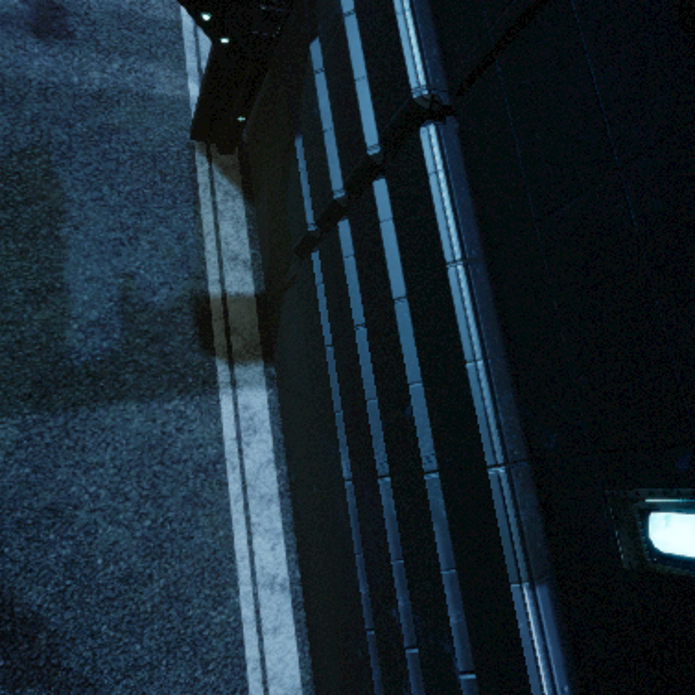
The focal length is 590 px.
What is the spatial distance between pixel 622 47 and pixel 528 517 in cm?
301

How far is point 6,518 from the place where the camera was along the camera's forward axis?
27.1ft

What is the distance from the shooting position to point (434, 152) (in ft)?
14.7

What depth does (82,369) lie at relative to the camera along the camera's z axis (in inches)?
350

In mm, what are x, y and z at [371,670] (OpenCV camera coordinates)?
(299, 3257, 6358)

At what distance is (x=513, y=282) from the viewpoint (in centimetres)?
395

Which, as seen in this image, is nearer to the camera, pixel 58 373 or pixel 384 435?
pixel 384 435

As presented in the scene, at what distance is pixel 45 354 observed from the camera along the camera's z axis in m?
8.77

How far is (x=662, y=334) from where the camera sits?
2.86 metres

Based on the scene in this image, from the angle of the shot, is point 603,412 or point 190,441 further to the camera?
point 190,441

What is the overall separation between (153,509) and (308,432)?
2.39 m

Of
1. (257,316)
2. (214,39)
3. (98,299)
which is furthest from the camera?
(257,316)

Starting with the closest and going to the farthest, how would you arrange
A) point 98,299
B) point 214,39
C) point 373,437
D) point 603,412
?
point 603,412 < point 373,437 < point 214,39 < point 98,299

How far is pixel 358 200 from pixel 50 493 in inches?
227

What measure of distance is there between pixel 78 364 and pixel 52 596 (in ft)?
9.61

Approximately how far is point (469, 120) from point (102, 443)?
6845 millimetres

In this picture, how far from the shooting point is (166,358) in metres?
9.30

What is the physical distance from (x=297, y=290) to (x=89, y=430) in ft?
11.1

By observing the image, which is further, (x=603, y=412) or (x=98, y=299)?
(x=98, y=299)

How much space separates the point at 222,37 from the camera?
7.72m

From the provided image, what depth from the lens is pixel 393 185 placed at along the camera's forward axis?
5031mm

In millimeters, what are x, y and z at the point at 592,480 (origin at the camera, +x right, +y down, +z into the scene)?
(1480, 788, 3439)

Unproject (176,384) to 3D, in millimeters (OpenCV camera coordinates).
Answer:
(-2454, 493, 9265)
